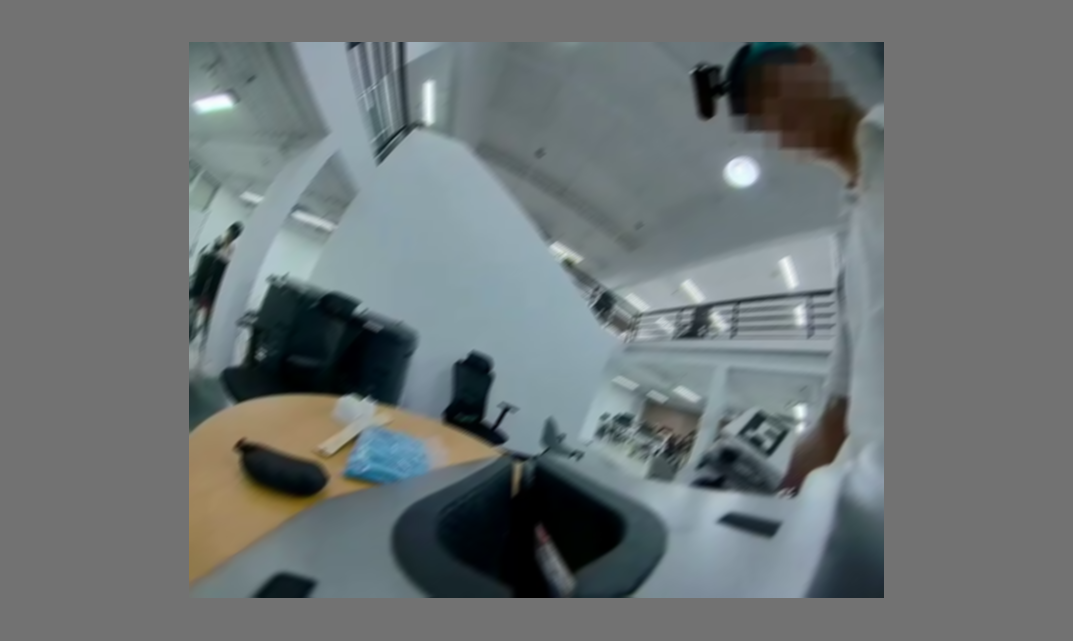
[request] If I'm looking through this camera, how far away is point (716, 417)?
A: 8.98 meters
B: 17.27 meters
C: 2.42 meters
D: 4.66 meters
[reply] C
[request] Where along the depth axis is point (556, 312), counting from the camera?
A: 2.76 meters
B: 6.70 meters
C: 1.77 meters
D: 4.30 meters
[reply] A
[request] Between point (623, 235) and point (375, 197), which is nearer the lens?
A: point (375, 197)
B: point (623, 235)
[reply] A
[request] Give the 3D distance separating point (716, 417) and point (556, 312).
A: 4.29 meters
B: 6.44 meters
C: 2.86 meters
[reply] C
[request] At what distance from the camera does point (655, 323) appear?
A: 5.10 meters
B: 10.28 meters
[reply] A
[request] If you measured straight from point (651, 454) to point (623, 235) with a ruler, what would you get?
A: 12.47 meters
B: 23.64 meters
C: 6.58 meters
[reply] C
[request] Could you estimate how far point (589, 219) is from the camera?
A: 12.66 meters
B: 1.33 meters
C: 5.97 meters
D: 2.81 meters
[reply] C
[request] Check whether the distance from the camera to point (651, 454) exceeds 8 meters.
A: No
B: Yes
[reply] A
